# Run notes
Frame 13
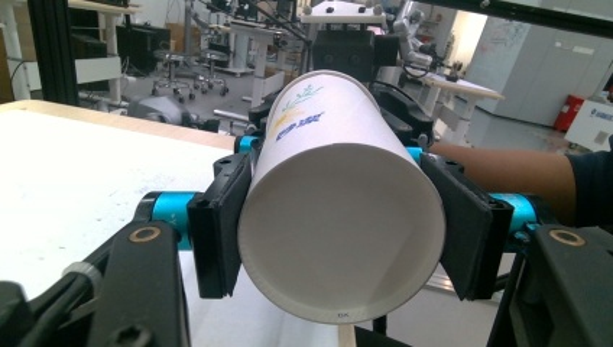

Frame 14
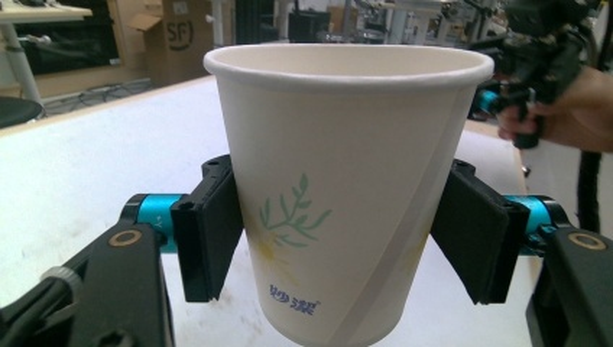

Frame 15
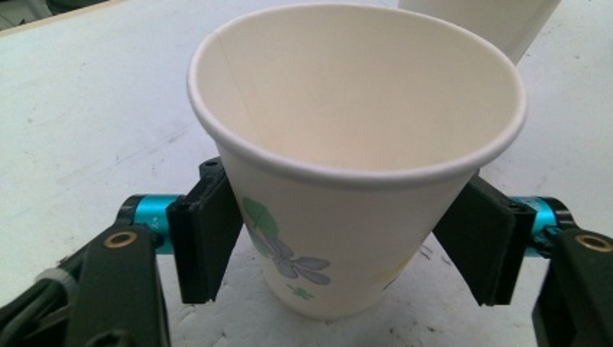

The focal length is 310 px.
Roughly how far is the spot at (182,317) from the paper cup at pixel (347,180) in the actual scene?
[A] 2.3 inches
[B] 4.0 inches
B
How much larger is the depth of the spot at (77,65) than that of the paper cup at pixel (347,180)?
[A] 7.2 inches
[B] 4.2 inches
A
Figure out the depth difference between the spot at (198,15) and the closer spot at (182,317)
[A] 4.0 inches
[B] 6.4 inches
B
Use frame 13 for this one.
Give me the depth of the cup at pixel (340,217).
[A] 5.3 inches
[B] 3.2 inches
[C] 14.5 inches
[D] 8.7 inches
B
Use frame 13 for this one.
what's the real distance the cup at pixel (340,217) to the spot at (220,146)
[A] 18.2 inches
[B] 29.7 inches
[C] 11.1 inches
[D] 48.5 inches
A
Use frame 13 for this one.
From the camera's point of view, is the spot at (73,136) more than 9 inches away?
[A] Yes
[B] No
A
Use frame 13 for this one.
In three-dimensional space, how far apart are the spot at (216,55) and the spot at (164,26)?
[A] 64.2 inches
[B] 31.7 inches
B
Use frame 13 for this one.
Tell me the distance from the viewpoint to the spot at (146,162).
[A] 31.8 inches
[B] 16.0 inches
B
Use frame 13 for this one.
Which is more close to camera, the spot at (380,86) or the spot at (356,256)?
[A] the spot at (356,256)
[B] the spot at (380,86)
A
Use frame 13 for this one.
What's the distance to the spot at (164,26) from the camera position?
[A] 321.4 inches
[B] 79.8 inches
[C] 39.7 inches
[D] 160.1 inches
D
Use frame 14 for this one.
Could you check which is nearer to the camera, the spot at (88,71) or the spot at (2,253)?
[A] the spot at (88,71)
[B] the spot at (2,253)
B
